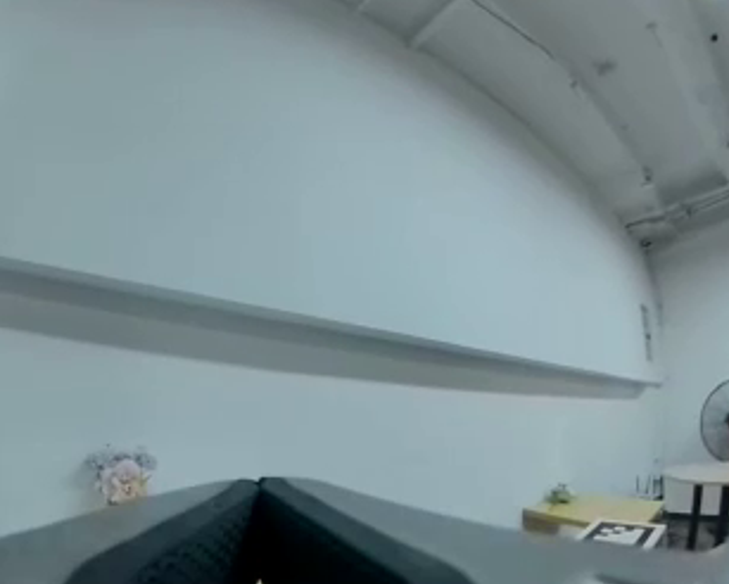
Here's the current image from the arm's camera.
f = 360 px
3D distance between pixel (x=525, y=74) and pixel (x=41, y=179) = 2.5 m
depth order pixel (x=60, y=411) vs pixel (x=514, y=62) - farther = Pixel (x=514, y=62)
depth difference (pixel (x=525, y=74) farther than pixel (x=506, y=290)) = 0.3 m
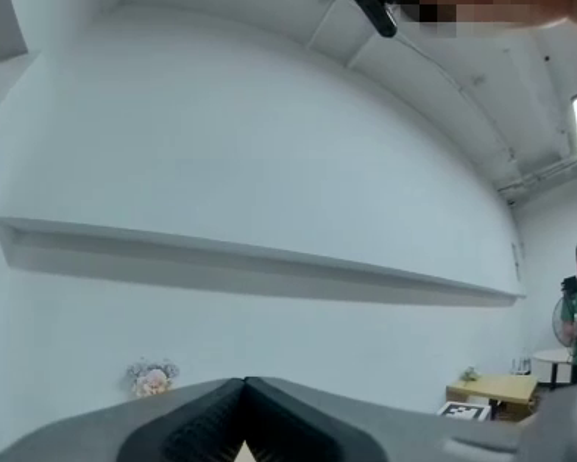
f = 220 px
3D distance between pixel (x=133, y=205) and pixel (x=205, y=106) = 0.5 m
depth order pixel (x=239, y=74) vs pixel (x=262, y=277) - farther = Pixel (x=239, y=74)
